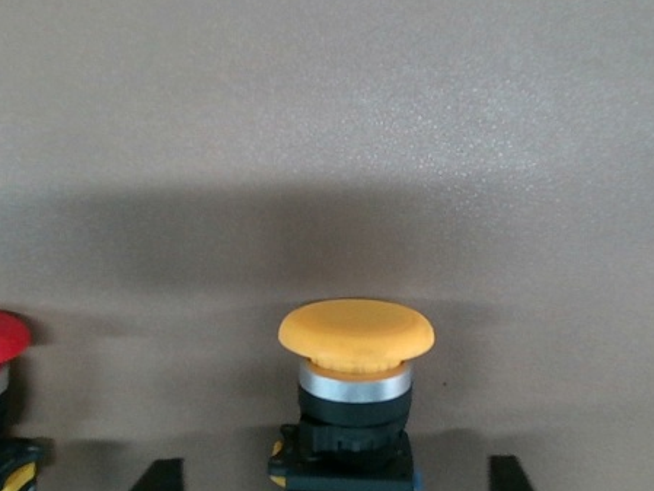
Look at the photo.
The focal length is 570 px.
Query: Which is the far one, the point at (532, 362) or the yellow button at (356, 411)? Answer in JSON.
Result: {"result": "point at (532, 362)"}
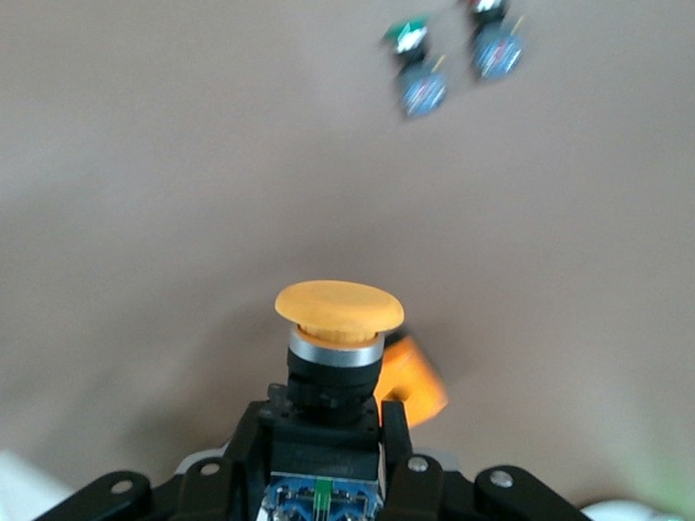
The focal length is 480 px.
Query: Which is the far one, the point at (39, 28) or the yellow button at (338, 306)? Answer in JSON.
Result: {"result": "point at (39, 28)"}
